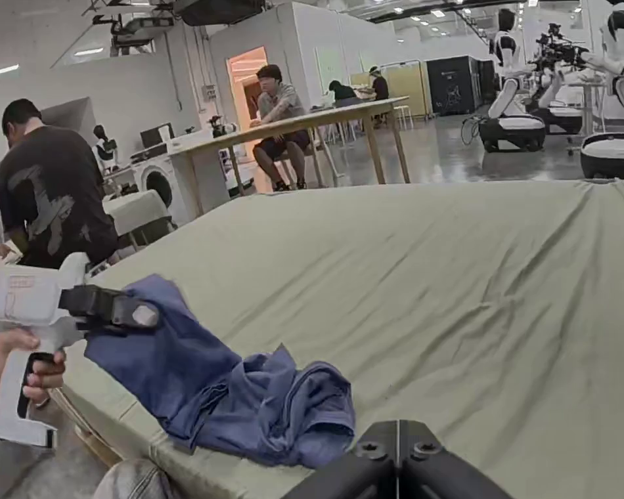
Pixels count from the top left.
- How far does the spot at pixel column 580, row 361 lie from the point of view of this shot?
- 0.35 m
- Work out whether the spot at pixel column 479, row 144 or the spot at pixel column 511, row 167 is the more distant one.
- the spot at pixel column 479, row 144
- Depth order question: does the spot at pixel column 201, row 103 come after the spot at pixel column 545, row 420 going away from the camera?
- yes
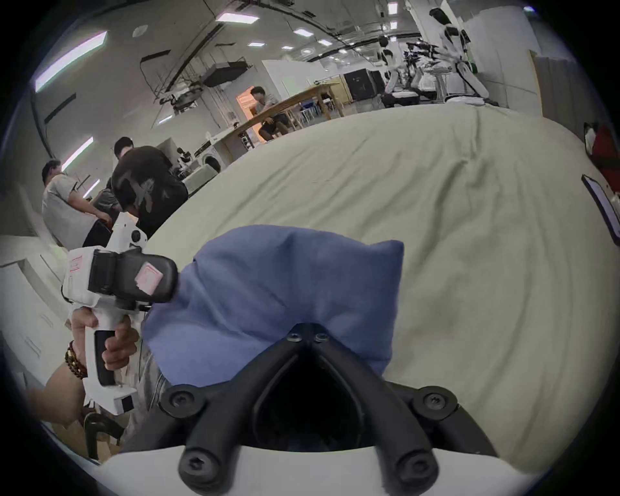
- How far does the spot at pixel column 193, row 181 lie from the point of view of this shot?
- 1.68 m
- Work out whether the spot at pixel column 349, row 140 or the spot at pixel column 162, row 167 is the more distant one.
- the spot at pixel column 162, row 167
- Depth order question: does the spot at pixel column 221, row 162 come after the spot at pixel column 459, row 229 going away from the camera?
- yes
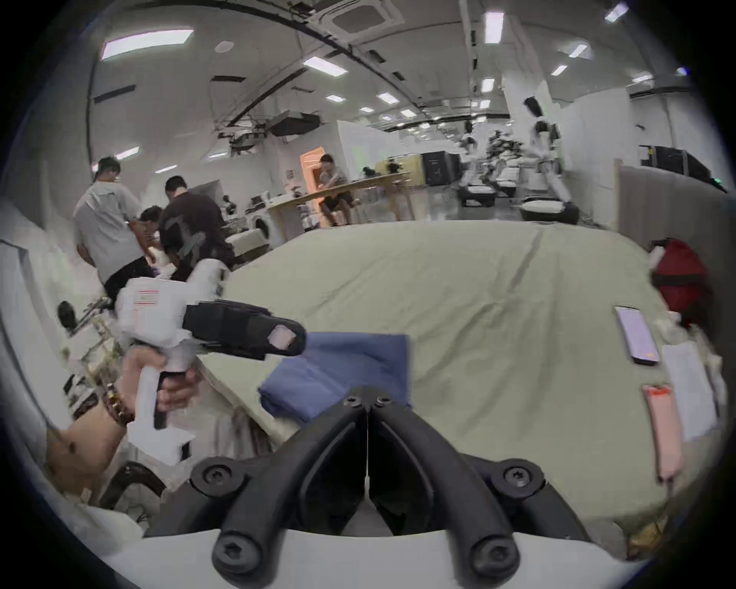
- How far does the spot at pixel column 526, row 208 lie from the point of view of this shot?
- 1.83 m
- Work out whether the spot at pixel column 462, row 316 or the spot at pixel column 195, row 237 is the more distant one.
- the spot at pixel column 195, row 237
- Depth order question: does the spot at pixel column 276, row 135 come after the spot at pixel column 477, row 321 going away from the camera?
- yes
